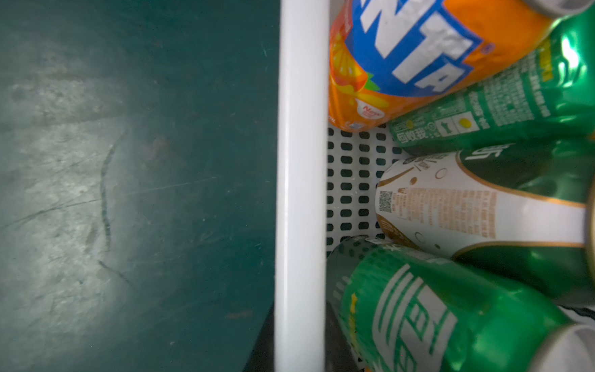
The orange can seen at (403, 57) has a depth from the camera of 3.7 inches.
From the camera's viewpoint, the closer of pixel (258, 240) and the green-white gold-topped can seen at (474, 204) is the green-white gold-topped can seen at (474, 204).
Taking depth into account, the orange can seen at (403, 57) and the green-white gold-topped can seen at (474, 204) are 2.9 inches apart.
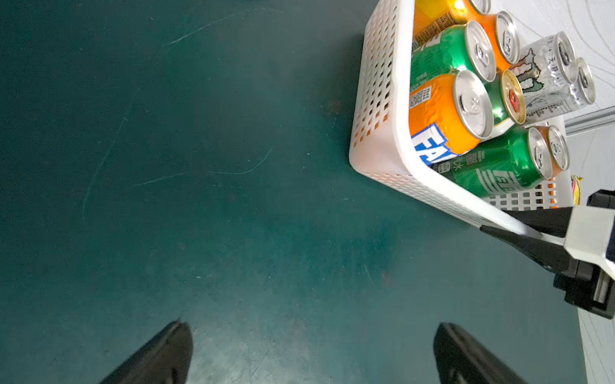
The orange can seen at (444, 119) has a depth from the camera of 8.2 inches.
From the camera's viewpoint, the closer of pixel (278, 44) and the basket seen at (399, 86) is the basket seen at (399, 86).
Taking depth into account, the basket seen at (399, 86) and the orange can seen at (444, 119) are 1.9 inches apart.
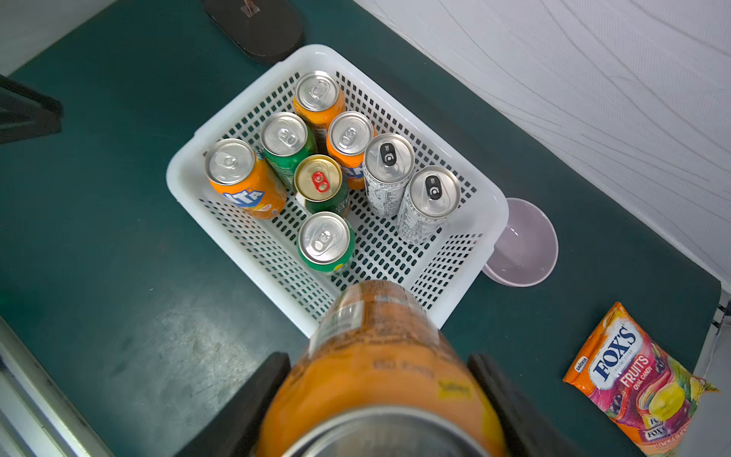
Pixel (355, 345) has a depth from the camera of 2.7 inches.
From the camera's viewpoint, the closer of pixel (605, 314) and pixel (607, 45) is pixel (607, 45).
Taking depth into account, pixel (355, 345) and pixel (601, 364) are 18.1 inches apart.
